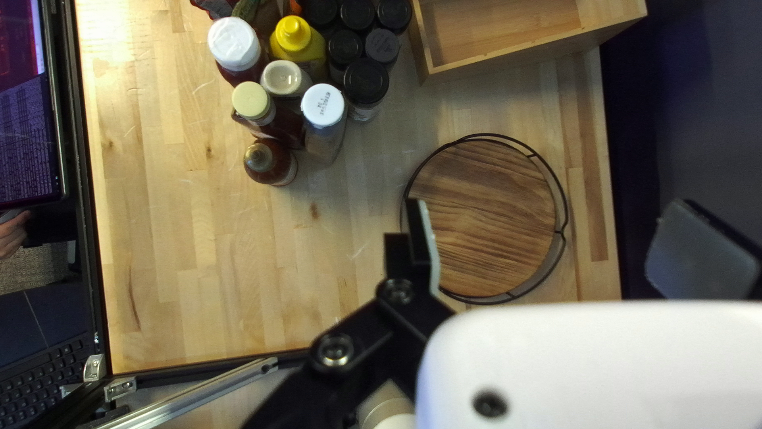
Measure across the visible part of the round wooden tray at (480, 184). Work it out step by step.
Actual size ≈ 23.2 cm
Edge pixels: (459, 140), (515, 289)
Size in pixels = √((515 - 459)² + (289 - 140)²) = 159 px
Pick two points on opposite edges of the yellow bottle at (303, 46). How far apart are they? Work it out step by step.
Actual size ≈ 7.1 cm
Edge pixels: (275, 30), (326, 60)
Size in pixels = √((326 - 275)² + (60 - 30)²) = 59 px
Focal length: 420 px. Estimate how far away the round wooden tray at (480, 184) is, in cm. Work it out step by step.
Depth = focal length × actual size / size in pixels = 420 × 23.2 / 159 = 61.3 cm
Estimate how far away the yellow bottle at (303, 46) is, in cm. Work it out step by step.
Depth = focal length × actual size / size in pixels = 420 × 7.1 / 59 = 50.5 cm
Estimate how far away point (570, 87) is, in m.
0.645
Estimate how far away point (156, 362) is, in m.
0.597
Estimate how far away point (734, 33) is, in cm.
60.4
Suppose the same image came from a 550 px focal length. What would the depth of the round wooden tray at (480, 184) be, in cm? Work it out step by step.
Depth = focal length × actual size / size in pixels = 550 × 23.2 / 159 = 80.3 cm
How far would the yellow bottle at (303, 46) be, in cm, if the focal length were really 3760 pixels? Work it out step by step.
Depth = focal length × actual size / size in pixels = 3760 × 7.1 / 59 = 452.5 cm
